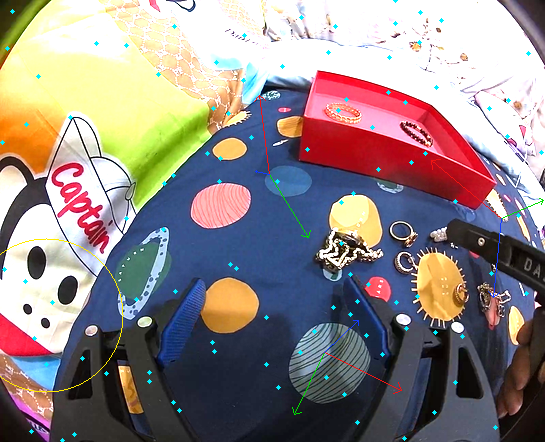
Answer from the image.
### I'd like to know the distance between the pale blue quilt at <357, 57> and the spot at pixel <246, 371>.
distance from the pale blue quilt at <357, 57> to the spot at pixel <246, 371> is roughly 999 mm

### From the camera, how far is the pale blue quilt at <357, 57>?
From the lens, the pale blue quilt at <357, 57> is about 623 mm away.

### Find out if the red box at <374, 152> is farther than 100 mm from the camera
Yes

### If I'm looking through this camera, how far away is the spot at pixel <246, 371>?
The spot at pixel <246, 371> appears at a camera distance of 92 mm.

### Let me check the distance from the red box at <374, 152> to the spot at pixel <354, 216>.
A string stretched from the red box at <374, 152> to the spot at pixel <354, 216> would measure 67 mm.

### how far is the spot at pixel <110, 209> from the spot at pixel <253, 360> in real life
A string stretched from the spot at pixel <253, 360> to the spot at pixel <110, 209> would measure 154 mm.

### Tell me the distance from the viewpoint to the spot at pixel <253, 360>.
In camera coordinates, the spot at pixel <253, 360> has a depth of 96 mm.

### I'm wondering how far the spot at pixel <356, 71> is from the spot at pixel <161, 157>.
The distance of the spot at pixel <161, 157> from the spot at pixel <356, 71> is about 496 mm.

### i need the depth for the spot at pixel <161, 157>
From the viewpoint of this photo, the spot at pixel <161, 157> is 175 mm away.

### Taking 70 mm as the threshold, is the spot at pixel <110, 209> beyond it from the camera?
Yes

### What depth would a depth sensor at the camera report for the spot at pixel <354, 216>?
In this image, the depth of the spot at pixel <354, 216> is roughly 155 mm.

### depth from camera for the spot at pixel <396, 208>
The depth of the spot at pixel <396, 208> is 165 mm.

